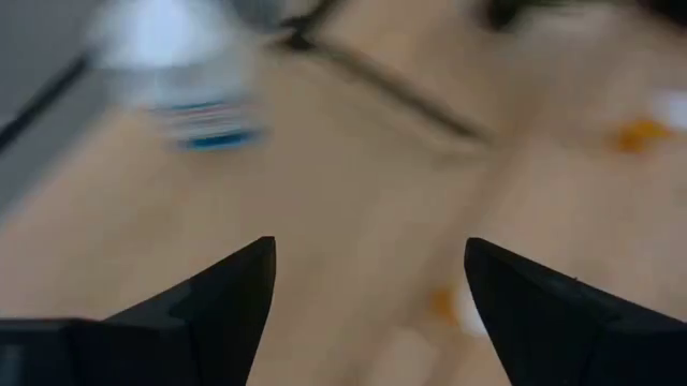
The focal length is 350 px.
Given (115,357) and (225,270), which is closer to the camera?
(115,357)

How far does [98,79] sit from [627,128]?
157.6 cm

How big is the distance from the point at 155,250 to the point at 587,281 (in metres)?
0.398

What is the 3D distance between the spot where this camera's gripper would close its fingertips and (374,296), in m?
0.239

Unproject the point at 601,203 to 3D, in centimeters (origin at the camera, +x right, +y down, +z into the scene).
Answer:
(28.4, 0.8, 38.2)

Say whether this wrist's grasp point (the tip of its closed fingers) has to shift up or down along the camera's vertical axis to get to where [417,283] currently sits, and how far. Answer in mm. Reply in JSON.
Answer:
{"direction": "down", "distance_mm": 67}

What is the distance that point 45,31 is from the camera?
132.2cm

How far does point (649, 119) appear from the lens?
1.366 feet

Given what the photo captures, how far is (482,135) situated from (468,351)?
0.751 ft

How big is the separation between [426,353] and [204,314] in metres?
0.309

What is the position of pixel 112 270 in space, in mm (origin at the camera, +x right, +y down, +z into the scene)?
(-140, 45, 206)

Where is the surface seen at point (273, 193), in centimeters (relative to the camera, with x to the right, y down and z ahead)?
(-7.4, -0.3, 35.4)

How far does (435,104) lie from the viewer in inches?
15.69

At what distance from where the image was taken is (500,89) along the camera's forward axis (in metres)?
0.412

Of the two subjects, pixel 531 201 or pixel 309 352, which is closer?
pixel 309 352

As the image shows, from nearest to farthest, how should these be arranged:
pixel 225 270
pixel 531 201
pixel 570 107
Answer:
pixel 225 270 → pixel 531 201 → pixel 570 107

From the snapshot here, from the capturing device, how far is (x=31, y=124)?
1216 millimetres

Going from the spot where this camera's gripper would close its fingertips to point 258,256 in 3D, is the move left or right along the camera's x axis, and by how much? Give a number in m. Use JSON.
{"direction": "left", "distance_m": 0.033}

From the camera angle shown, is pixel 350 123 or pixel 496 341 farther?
pixel 350 123

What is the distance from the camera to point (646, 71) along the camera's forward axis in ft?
1.432

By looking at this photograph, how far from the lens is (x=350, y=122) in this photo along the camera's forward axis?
1.258 feet

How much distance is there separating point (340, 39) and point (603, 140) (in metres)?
0.332

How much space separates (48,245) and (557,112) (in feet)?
1.618

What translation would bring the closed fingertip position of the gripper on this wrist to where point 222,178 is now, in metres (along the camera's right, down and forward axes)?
(-0.097, -0.031, 0.136)

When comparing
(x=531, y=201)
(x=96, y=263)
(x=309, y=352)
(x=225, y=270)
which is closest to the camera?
(x=225, y=270)

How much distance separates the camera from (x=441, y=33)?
0.427 meters

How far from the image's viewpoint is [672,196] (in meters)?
0.390
